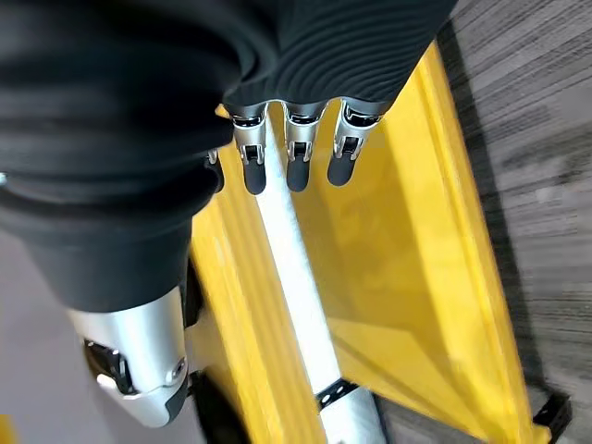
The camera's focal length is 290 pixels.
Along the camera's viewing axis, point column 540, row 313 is 19.2 inches out.
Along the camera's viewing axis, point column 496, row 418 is 16.5 inches out.
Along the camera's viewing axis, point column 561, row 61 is 15.1 inches out.
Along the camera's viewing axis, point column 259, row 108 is 5.0 inches out.
